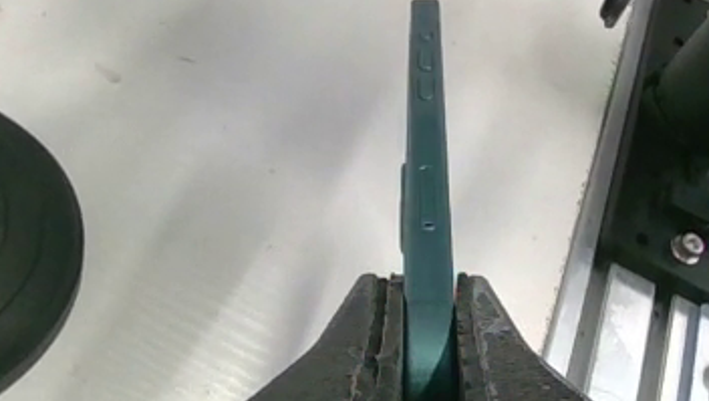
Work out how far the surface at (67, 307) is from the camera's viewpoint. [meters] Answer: 0.273 meters
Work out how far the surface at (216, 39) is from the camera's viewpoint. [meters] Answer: 0.358 meters
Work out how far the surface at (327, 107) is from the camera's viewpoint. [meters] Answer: 0.355 meters
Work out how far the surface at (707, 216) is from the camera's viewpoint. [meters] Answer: 0.370 meters
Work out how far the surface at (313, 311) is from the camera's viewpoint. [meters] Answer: 0.302 meters
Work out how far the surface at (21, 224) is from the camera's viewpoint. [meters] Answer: 0.274 meters
